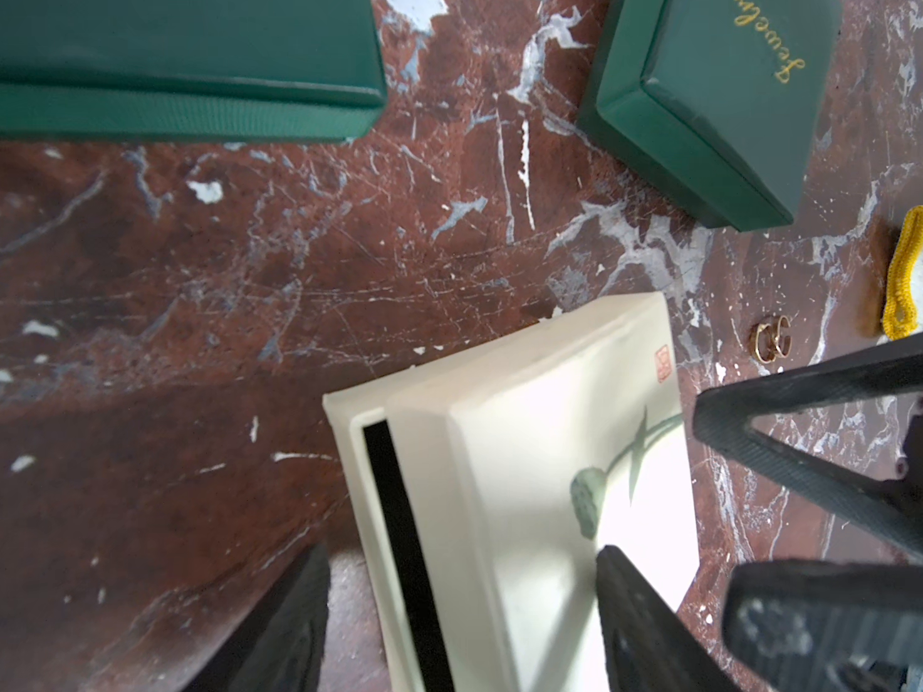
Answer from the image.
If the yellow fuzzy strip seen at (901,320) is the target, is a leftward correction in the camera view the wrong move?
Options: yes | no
yes
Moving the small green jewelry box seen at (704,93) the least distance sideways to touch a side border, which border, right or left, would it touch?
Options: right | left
right
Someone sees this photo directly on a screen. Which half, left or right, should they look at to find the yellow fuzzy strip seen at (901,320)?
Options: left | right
right
